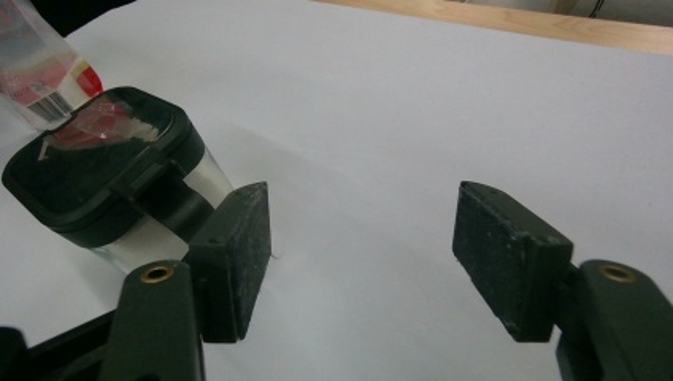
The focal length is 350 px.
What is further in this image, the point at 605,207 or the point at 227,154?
the point at 227,154

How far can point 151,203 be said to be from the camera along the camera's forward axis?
139 millimetres

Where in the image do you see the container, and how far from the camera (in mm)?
[103, 183], 141 mm

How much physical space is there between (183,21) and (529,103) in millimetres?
425

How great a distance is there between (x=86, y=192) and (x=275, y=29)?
30.8cm

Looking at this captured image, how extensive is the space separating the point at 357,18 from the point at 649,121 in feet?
0.89

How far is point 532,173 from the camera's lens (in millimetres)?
206

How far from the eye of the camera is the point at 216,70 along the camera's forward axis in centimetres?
35.3

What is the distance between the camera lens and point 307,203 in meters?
0.23

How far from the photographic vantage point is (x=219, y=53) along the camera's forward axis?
0.37 metres

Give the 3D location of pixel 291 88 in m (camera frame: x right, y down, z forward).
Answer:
(-0.040, -0.092, 0.310)

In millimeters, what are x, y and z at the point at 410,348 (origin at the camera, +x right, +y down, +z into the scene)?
(35, 74, 161)

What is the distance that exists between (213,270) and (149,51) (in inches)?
17.06

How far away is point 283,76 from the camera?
32.3 cm

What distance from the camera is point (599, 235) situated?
0.17 m

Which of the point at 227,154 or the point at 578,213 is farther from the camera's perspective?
the point at 227,154

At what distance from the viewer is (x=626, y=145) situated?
0.672 ft
